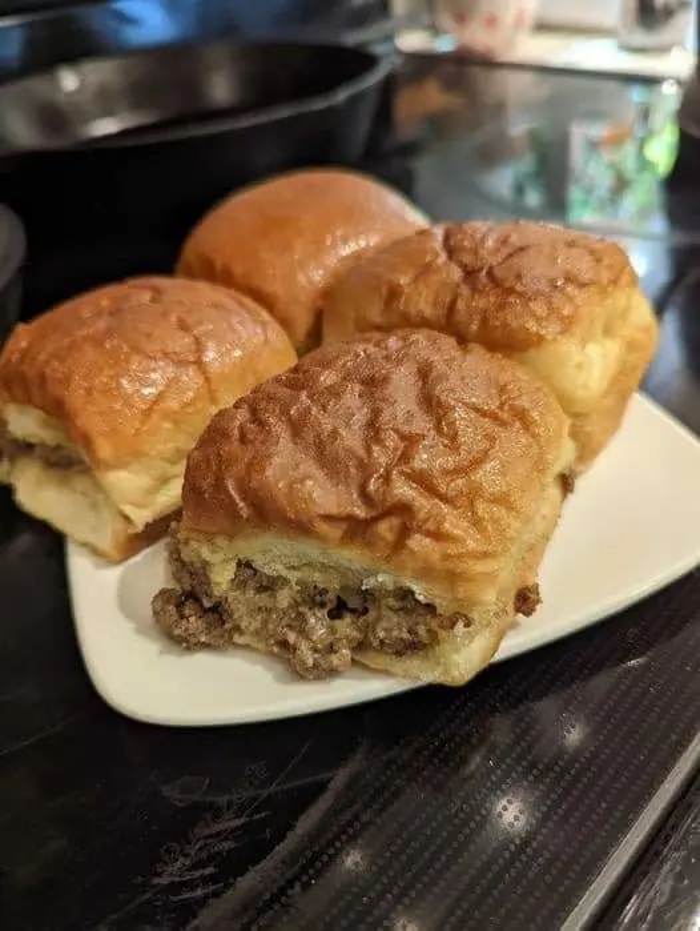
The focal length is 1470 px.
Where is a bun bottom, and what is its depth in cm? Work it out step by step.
Pixel: (345, 605)
Edge pixels: (153, 601), (532, 609)
Size in the image = √((532 - 153)² + (609 - 601)²) = 379 px
True size ≈ 6.5 cm
Distance = focal length · true size / size in the image = 1470 · 6.5 / 379 = 25.2 cm
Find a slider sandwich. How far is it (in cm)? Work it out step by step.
Pixel: (373, 510)
Edge pixels: (153, 606), (564, 426)
Size in the image = √((564 - 153)² + (606 - 426)²) = 449 px
True size ≈ 7.6 cm
Distance = focal length · true size / size in the image = 1470 · 7.6 / 449 = 24.9 cm
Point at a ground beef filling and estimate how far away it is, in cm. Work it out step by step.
Pixel: (297, 618)
Edge pixels: (153, 605), (467, 623)
Size in the image = √((467 - 153)² + (623 - 605)²) = 315 px
True size ≈ 5.4 cm
Distance = focal length · true size / size in the image = 1470 · 5.4 / 315 = 25.2 cm
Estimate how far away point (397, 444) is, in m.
0.25
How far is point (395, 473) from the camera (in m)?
0.24
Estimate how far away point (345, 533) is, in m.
0.24
